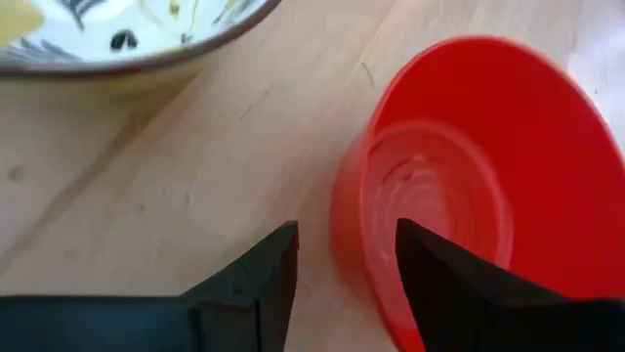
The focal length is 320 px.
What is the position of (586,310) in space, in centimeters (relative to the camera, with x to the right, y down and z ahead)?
(3.4, 1.6, 3.9)

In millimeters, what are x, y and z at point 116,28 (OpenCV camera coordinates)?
(-61, -46, 97)

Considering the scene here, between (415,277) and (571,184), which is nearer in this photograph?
(415,277)

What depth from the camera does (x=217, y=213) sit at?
108mm

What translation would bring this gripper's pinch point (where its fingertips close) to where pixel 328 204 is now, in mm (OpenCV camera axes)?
(-5, -8, 18)

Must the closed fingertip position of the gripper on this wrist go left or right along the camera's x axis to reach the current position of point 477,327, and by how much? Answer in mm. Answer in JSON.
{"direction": "right", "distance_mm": 21}

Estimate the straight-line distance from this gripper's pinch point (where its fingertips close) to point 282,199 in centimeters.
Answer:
2.6

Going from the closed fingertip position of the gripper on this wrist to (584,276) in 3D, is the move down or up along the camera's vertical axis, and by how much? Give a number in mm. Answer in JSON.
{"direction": "down", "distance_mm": 20}

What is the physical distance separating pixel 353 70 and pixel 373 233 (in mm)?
77

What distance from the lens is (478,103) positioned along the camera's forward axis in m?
0.134

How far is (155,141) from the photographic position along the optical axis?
0.345 feet

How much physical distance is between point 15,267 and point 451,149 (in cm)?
16.2

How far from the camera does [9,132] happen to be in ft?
0.292

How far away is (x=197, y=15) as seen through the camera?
99mm

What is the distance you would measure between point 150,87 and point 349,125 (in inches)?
3.14

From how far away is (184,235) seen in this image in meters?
0.102

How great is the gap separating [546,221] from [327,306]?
10.3cm

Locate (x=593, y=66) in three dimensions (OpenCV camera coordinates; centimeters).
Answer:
(24.2, -9.7, 27.0)

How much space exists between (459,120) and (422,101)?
0.024 metres

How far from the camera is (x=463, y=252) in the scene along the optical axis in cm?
7.8

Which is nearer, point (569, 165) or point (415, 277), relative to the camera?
point (415, 277)

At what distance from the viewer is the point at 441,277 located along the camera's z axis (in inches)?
2.91

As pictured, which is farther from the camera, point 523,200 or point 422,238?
point 523,200

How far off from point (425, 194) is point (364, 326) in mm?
63

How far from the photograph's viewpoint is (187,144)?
11.0cm
